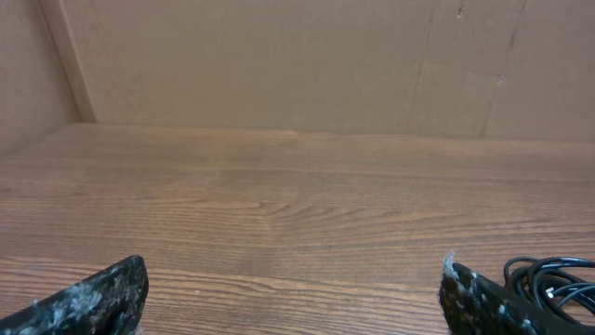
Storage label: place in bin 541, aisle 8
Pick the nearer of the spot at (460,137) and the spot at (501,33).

The spot at (501,33)

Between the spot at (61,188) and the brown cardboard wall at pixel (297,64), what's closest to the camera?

The spot at (61,188)

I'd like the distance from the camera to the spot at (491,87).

Approx. 55.6 cm

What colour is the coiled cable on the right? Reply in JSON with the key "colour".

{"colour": "black"}

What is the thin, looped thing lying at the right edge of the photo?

A coiled cable

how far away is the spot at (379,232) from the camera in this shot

Approx. 36.0 cm

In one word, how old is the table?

Unknown

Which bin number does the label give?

Bin 541

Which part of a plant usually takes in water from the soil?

The roots

